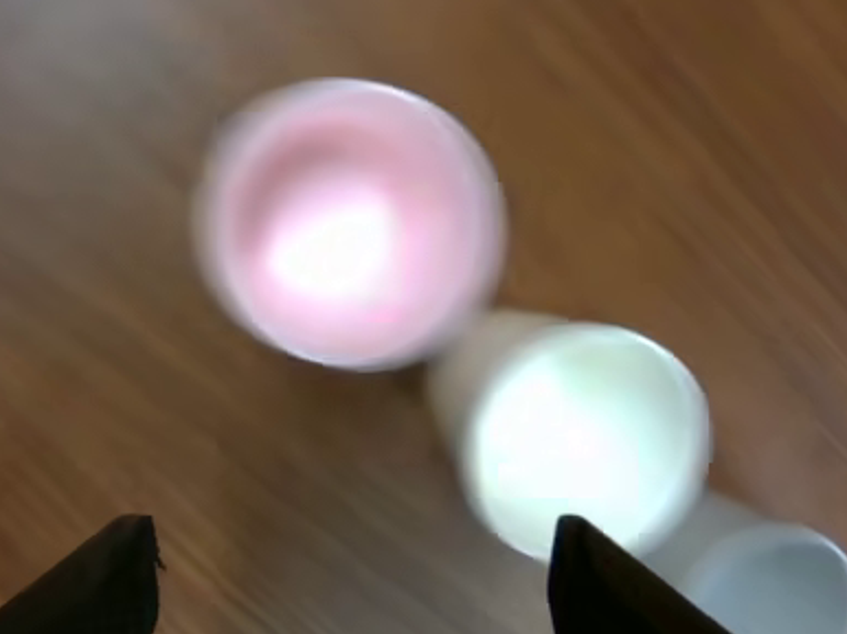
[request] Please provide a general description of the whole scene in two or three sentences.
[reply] The blurry image shows three cups arranged in a diagonal row on a brown, wood-grained surface. One is pink, the middle one is pale with a whitish-green interior, and the one partly cut off at the lower right is greyish. Two dark gripper fingers are visible along the bottom edge.
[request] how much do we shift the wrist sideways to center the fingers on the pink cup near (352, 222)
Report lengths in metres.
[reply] 0.003 to the left
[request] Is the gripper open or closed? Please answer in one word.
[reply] Open
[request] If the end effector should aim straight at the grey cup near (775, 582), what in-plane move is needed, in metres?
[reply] 0.161 to the right, 0.147 down
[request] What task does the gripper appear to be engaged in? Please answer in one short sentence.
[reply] The gripper appears to be positioned to manipulate cups on a wooden surface.
